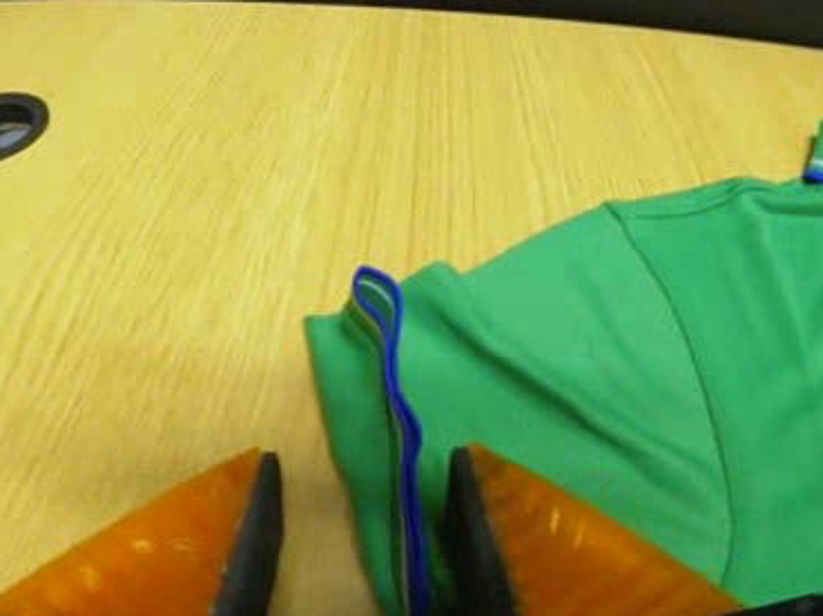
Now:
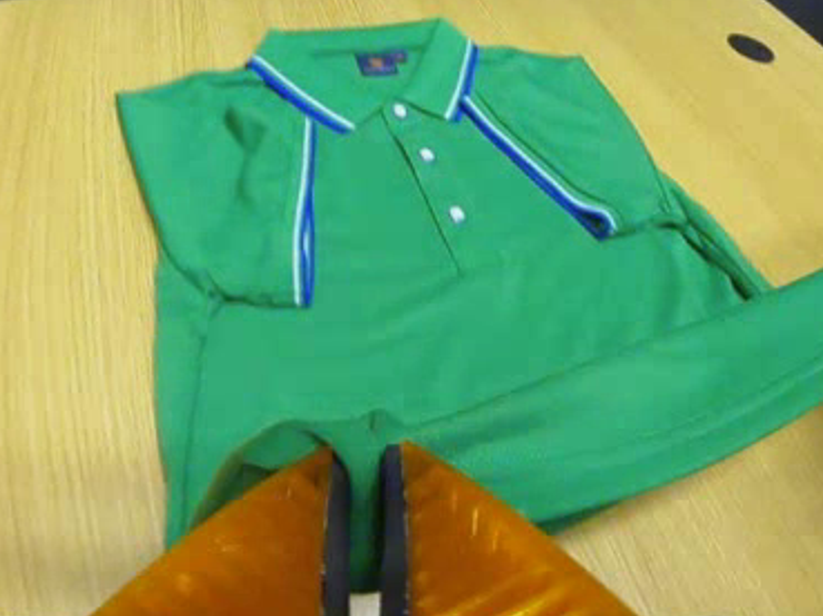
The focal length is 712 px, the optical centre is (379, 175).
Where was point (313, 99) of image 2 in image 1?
out of view
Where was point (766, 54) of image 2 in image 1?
out of view
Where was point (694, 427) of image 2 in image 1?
out of view
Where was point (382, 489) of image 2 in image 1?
on the gripper
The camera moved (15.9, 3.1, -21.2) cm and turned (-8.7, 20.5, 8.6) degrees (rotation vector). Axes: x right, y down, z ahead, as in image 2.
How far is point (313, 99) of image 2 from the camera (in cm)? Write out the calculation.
In image 1: out of view, so can't triangulate
Estimated depth ≈ 45.1 cm
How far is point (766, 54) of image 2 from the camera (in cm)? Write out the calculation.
In image 1: out of view, so can't triangulate
Estimated depth ≈ 61.8 cm
